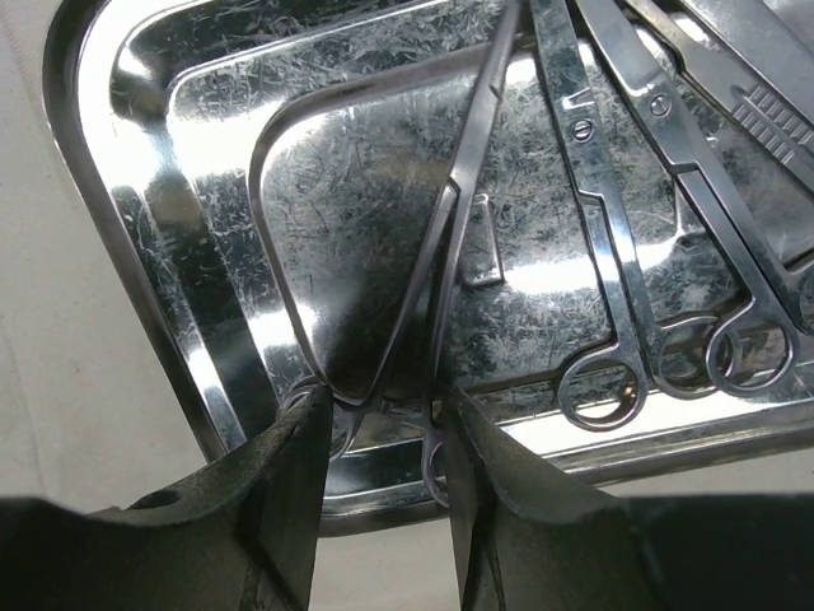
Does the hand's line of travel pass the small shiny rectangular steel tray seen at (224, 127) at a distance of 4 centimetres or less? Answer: no
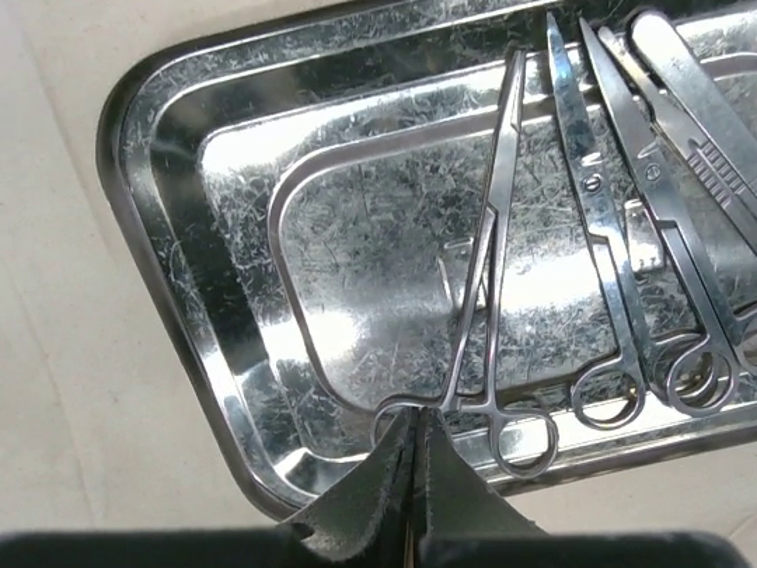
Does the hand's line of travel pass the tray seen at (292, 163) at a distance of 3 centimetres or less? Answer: no
